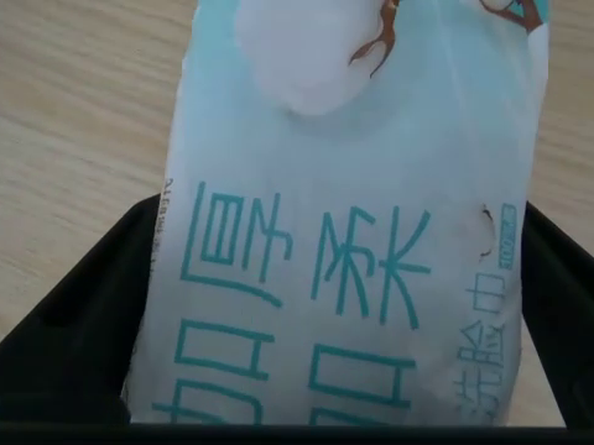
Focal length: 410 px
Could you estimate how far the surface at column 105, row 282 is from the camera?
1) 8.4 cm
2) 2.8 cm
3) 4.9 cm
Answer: 1
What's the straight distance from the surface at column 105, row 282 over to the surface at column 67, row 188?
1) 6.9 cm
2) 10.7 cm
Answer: 2
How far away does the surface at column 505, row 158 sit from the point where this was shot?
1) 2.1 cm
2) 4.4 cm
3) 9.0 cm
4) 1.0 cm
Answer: 3
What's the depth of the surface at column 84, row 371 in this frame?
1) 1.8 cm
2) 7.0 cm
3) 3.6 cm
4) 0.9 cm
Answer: 2
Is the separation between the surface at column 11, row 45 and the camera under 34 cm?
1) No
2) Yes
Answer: 2
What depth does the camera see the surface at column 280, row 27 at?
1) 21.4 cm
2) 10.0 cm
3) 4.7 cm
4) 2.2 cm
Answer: 2
